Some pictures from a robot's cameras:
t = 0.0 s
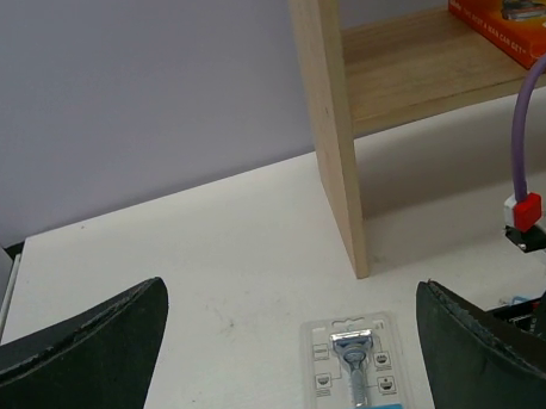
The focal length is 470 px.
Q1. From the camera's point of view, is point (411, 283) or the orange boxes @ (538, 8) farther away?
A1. point (411, 283)

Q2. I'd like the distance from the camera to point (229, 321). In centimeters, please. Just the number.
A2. 54.2

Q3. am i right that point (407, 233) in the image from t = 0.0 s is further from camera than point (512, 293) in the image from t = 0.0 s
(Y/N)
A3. Y

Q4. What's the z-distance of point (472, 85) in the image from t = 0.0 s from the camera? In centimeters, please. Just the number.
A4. 41.5

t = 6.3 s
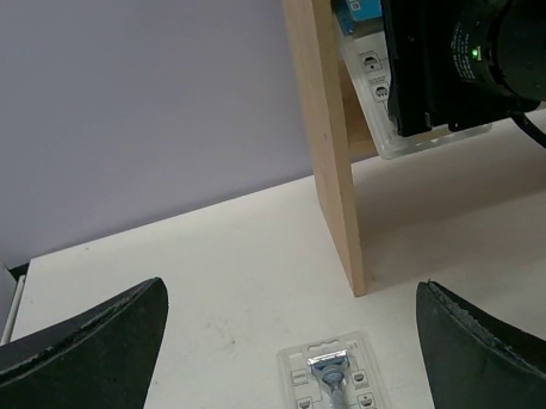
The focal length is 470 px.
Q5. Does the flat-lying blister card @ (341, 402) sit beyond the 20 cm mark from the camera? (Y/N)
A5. Y

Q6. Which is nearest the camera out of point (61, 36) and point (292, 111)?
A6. point (61, 36)

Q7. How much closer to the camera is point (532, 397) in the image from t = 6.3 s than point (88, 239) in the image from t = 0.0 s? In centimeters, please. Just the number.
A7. 64.1

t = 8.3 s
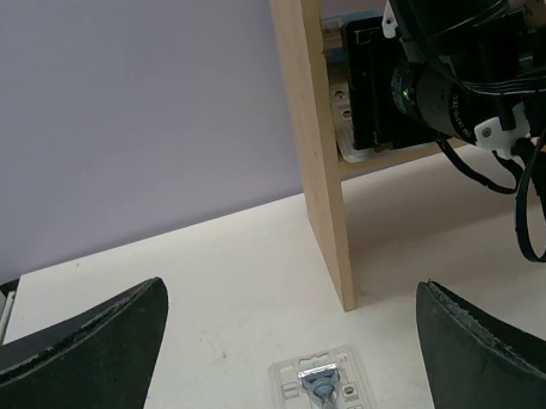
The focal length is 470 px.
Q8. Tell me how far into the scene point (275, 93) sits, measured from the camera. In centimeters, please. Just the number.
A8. 69.6

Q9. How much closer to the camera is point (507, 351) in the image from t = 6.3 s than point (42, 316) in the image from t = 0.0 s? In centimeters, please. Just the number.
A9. 53.0

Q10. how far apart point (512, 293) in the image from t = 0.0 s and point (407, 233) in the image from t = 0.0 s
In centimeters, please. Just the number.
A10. 14.7

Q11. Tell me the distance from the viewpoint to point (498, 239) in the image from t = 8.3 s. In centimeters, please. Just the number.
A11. 62.2

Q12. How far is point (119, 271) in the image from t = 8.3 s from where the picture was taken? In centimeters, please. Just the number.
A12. 72.3

